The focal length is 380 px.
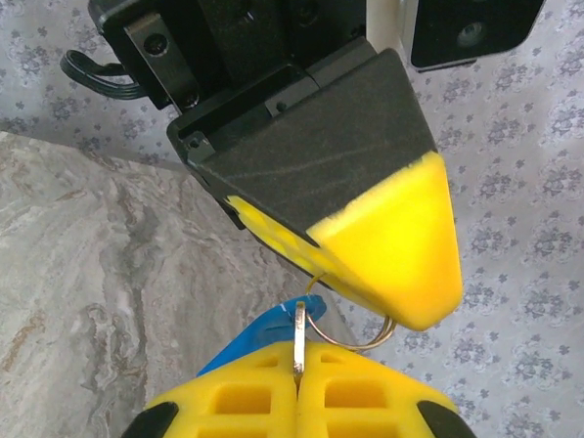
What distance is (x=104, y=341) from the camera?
0.431 metres

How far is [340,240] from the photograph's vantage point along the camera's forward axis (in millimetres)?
81

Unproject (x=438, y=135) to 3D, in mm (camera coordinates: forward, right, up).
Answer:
(677, 261, 149)

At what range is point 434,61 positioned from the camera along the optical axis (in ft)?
0.449

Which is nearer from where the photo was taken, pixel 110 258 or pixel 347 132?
pixel 347 132

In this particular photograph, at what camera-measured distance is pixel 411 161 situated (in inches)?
3.26

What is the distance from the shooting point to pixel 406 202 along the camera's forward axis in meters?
0.082

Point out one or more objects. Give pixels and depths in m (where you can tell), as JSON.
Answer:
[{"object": "keys", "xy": [298, 337], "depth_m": 0.080}, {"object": "keyring", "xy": [353, 345]}]

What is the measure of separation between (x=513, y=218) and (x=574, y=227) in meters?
0.078

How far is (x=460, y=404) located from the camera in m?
0.590

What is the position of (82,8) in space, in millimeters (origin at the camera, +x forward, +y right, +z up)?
(530, -296, 298)

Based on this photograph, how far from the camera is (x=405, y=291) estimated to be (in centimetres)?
8.7

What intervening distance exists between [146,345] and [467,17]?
46.3cm

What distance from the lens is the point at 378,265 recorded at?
3.31 inches

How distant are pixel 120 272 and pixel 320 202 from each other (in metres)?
0.492

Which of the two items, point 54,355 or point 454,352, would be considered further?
point 454,352

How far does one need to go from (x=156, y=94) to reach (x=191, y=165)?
2.7 centimetres

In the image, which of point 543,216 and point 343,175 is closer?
point 343,175
